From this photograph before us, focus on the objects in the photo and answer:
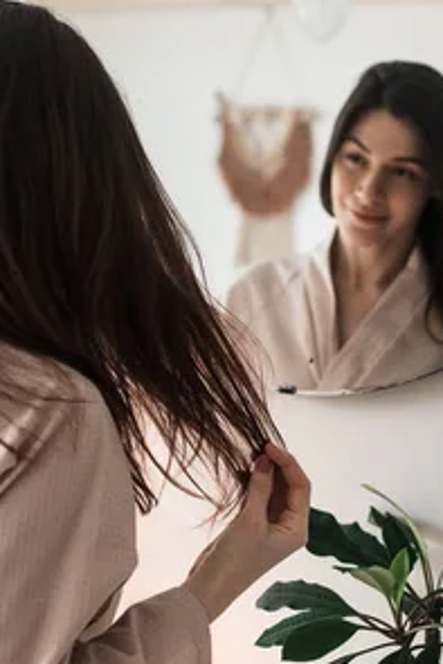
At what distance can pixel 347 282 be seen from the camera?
1.86 m

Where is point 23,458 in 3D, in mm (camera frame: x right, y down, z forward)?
(-138, 88, 1234)

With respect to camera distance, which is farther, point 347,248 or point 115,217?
point 347,248

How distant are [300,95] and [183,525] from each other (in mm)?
511

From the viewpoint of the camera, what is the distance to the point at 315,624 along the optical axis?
1723mm

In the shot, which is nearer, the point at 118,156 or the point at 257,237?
the point at 118,156

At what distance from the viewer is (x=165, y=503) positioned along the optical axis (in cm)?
203

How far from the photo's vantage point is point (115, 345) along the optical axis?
1357 millimetres

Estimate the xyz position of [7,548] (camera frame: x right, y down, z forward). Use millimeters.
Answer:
(-147, 149, 1223)

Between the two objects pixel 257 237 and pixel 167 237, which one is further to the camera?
pixel 257 237

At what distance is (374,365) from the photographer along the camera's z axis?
186cm

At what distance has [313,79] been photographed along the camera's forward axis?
73.2 inches

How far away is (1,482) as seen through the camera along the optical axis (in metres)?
1.24

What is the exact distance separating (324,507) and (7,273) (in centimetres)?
73

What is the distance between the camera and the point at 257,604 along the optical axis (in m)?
1.81

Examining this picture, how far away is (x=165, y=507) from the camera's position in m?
2.03

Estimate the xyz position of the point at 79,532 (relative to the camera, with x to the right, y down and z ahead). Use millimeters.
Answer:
(-100, 141, 1248)

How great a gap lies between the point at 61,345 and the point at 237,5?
700mm

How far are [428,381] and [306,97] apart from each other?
1.08 ft

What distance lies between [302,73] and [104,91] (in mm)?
548

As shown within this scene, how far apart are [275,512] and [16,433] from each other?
30cm
